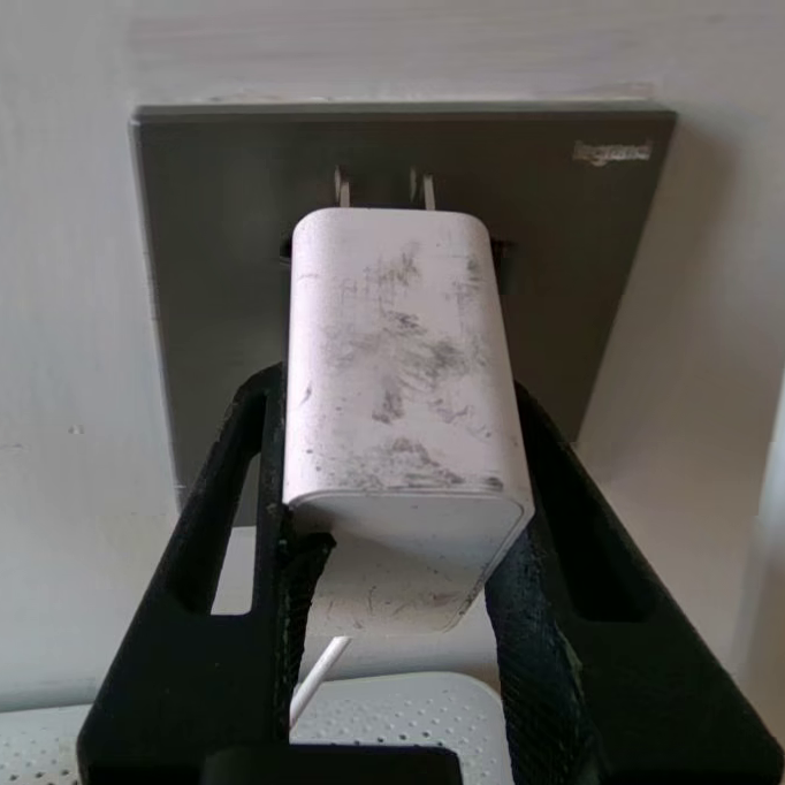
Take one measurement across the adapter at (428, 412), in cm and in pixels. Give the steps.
True size: about 3.0 cm
Edge pixels: (286, 435), (516, 398)
Apparent size = sqrt((516 - 286)^2 + (435 - 398)^2) = 233 px
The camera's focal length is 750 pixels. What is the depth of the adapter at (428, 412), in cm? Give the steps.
Distance = focal length * true size / apparent size = 750 * 3.0 / 233 = 9.7 cm
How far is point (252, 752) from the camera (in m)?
0.061
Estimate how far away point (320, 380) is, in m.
0.098
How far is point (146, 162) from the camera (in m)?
0.118
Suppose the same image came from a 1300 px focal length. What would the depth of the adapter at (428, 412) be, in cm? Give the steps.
Distance = focal length * true size / apparent size = 1300 * 3.0 / 233 = 16.7 cm
